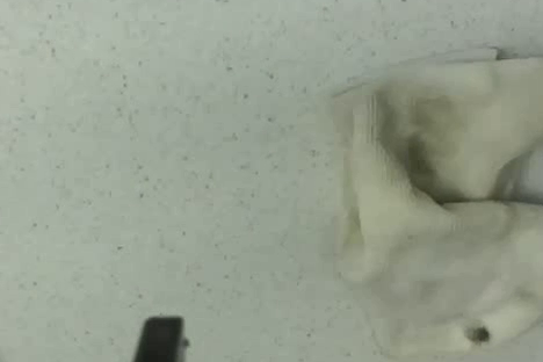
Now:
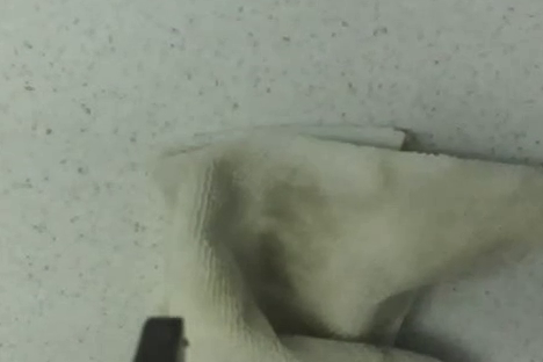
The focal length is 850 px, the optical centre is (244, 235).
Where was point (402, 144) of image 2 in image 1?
[496, 56]
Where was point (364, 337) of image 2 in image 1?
[491, 196]
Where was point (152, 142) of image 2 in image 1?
[318, 89]
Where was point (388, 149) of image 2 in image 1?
[491, 61]
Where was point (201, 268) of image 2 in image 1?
[377, 166]
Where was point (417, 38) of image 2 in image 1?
out of view
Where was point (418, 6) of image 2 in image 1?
out of view
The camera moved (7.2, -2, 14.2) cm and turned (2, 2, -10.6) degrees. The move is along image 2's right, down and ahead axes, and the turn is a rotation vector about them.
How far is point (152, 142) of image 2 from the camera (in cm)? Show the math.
Match in image 1: (318, 89)
Lens distortion: small
With the camera's turn undone = (318, 89) rotated by (-2, -2, 10.6) degrees = (311, 133)
Shift in x = 311 - 152 = 159 px
Pixels from centre = 311 - 244 = 67 px
Depth = (focal length × move right - pixels from centre × move ahead) / shift = (850 × 7.2 - 67 × 14.2) / 159 = (6120 - 951.4) / 159 = 5168.6 / 159 = 32.5 cm
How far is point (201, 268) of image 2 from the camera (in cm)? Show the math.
Match in image 1: (377, 166)
Lens distortion: small
With the camera's turn undone = (377, 166) rotated by (-2, -2, 10.6) degrees = (354, 219)
Shift in x = 354 - 201 = 153 px
Pixels from centre = 354 - 244 = 110 px
Depth = (focal length × move right - pixels from centre × move ahead) / shift = (850 × 7.2 - 110 × 14.2) / 153 = (6120 - 1562) / 153 = 4558 / 153 = 29.8 cm
